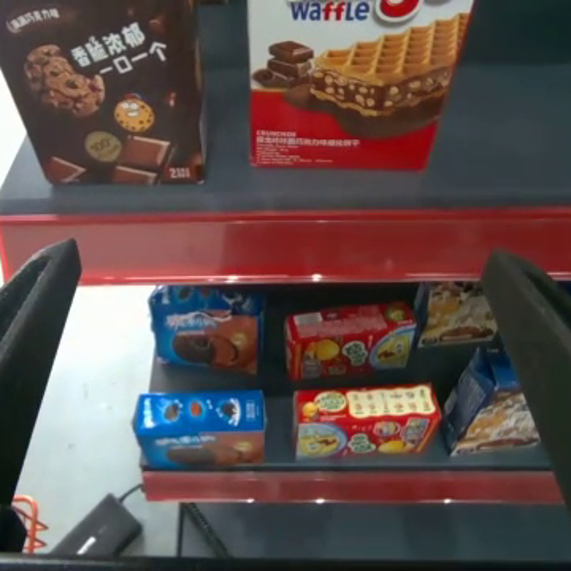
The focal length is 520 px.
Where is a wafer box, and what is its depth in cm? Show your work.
Pixel: (354, 61)
Endpoints: (251, 84), (449, 84)
Apparent span = 449 - 251 = 198 px
True span: about 9.3 cm
Depth = focal length * true span / apparent span = 520 * 9.3 / 198 = 24.4 cm
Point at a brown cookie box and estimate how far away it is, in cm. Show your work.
Pixel: (100, 64)
Endpoints: (11, 91), (202, 91)
Apparent span = 202 - 11 = 191 px
True span: about 8.9 cm
Depth = focal length * true span / apparent span = 520 * 8.9 / 191 = 24.2 cm
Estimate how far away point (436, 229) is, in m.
0.274
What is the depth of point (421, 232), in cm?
27.4
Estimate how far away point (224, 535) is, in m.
0.859
